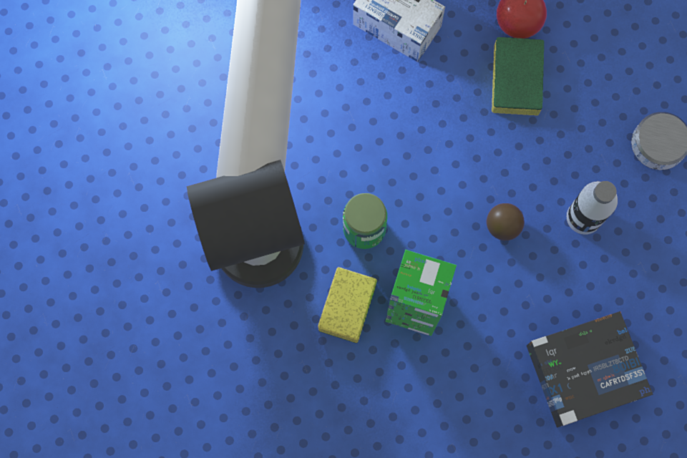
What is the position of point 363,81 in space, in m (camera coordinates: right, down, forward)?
(0.031, -0.231, 1.828)

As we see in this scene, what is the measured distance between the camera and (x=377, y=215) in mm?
1674

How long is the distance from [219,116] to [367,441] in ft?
1.80

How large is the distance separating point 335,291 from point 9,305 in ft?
1.61

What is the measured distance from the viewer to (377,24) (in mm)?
1792

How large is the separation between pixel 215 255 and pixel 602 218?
2.087 feet

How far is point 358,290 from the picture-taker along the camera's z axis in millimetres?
1712

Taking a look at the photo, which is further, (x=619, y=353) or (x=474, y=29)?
(x=474, y=29)

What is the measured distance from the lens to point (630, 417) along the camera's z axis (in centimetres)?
170.8

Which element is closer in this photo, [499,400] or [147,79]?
[499,400]

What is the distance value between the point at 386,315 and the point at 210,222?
0.46 m

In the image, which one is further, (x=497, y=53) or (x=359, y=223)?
(x=497, y=53)

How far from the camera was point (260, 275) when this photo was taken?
1.72 metres

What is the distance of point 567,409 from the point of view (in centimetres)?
166.0

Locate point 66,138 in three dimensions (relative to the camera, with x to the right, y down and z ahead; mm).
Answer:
(-431, -141, 1809)

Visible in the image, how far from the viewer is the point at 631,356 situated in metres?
1.68

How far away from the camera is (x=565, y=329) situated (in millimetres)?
1687
